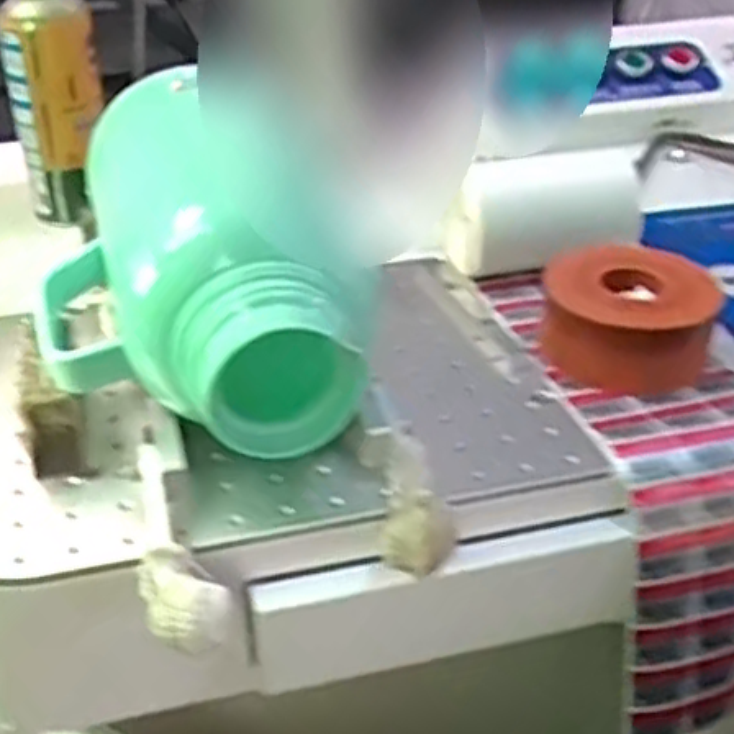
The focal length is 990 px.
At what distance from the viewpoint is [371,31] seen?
0.88 meters

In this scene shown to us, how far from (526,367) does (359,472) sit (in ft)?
0.48

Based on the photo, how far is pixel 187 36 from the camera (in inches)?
91.85

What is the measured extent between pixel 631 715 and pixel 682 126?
575mm

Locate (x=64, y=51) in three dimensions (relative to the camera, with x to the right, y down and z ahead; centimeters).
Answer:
(-21.9, -22.8, 71.0)

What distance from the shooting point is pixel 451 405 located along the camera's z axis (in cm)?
56.1

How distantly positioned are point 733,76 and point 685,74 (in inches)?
1.96

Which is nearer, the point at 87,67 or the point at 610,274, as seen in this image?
the point at 610,274

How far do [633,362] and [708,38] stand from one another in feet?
1.80

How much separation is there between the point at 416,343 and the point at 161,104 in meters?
0.21

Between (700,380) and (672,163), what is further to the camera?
(672,163)

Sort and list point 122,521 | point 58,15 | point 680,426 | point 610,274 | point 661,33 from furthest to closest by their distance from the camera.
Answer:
point 661,33 → point 58,15 → point 610,274 → point 680,426 → point 122,521

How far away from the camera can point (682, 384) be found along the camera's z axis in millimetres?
582

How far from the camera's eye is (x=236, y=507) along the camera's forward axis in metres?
0.49

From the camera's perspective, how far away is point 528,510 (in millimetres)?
509

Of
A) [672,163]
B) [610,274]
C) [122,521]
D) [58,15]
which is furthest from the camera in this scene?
[672,163]

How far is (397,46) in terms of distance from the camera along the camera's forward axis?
0.86m

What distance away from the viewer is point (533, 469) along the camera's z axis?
51.6 cm

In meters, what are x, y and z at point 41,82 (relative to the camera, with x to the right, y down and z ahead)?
(-0.238, -0.208, 0.717)

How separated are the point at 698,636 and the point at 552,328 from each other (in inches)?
7.41

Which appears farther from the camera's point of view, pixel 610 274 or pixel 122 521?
pixel 610 274

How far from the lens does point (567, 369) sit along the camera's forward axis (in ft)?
1.94

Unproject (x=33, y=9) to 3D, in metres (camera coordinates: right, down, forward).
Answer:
(-0.237, -0.255, 0.696)
